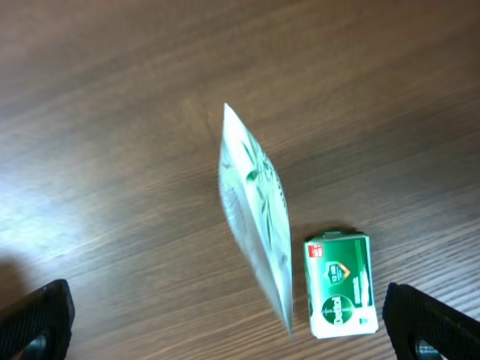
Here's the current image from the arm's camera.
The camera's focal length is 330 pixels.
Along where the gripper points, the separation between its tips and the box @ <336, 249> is 16 cm.
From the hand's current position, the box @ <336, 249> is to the right.
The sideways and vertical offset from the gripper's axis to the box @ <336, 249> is 9 cm right and 11 cm down.
